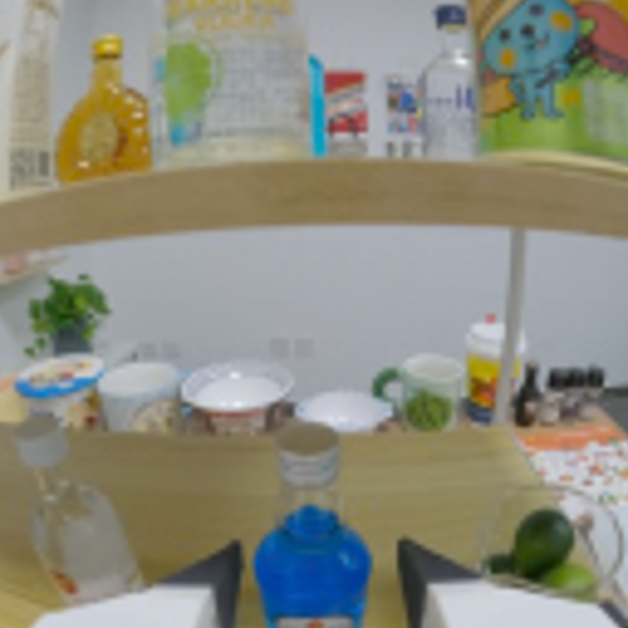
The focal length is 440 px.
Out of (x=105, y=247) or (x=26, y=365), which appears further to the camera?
(x=105, y=247)

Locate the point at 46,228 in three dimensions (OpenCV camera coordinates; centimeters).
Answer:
(-4.8, -1.6, 6.5)

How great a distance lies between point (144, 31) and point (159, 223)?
220.7 cm

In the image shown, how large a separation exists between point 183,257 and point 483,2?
1.955m

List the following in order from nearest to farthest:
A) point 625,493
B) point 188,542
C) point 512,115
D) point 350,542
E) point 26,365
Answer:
point 512,115, point 350,542, point 188,542, point 625,493, point 26,365

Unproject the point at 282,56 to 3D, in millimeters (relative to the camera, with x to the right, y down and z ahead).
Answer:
(-7, -56, 80)

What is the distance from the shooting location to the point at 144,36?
1620mm

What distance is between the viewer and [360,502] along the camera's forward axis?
22.5cm

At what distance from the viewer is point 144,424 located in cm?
52.6

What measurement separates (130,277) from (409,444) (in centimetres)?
192.9

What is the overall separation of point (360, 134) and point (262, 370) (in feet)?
4.841

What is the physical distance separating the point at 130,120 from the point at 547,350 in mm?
2289

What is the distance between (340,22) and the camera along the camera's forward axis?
63.94 inches

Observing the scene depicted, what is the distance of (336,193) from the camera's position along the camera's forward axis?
0.064 m

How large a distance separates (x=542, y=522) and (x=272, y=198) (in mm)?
150

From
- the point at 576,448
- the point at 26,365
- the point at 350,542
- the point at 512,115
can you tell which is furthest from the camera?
the point at 26,365

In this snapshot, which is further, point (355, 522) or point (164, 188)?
point (355, 522)

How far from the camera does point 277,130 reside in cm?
8.2

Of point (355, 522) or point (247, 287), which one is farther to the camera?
point (247, 287)

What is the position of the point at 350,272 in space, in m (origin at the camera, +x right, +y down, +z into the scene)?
(0.167, -0.190, 1.936)

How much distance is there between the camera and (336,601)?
113 mm

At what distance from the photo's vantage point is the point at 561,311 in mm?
1974

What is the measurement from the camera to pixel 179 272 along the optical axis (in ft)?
6.348
